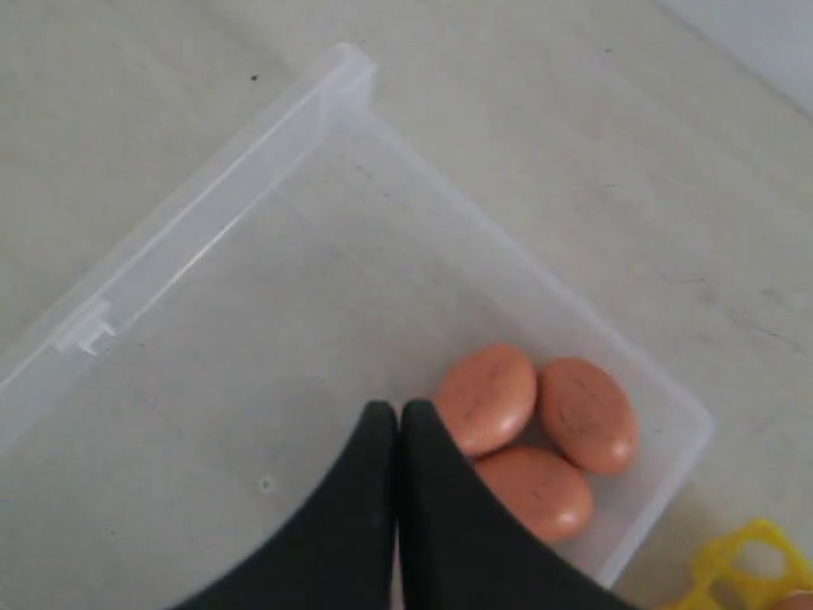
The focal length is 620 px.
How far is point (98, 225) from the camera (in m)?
0.323
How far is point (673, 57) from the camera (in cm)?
39.7
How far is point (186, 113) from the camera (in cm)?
34.3
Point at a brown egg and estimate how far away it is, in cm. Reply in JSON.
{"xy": [588, 416], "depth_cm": 28.7}
